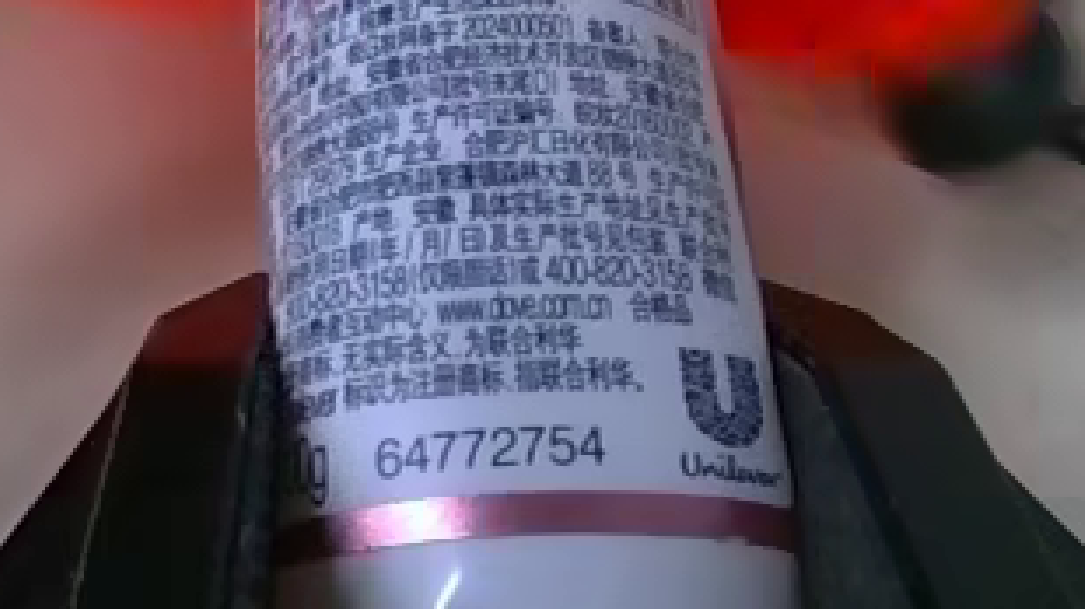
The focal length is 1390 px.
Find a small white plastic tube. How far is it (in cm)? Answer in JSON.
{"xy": [533, 547], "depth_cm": 6.6}
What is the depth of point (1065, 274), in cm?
12.8
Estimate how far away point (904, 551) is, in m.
0.06
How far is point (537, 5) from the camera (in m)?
0.08
